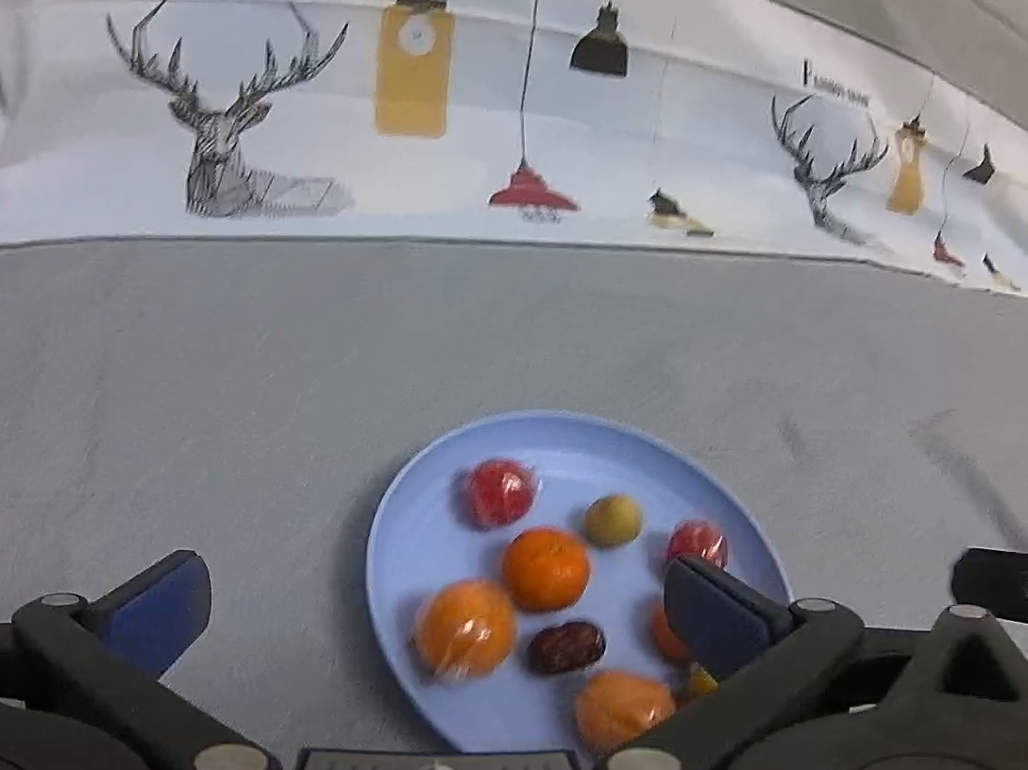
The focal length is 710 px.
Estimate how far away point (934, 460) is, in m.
0.43
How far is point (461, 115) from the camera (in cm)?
56.1
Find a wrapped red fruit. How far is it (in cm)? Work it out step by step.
Pixel: (501, 493)
Opposite edges: (464, 510), (535, 474)
Span in the image = sqrt((535 - 464)^2 + (510 - 474)^2) = 80 px
Physical span ≈ 3.7 cm
Distance from the camera = focal length * physical span / span in the image = 710 * 3.7 / 80 = 32.8 cm
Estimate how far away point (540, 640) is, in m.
0.27
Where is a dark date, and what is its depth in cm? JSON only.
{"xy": [564, 647], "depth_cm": 26.8}
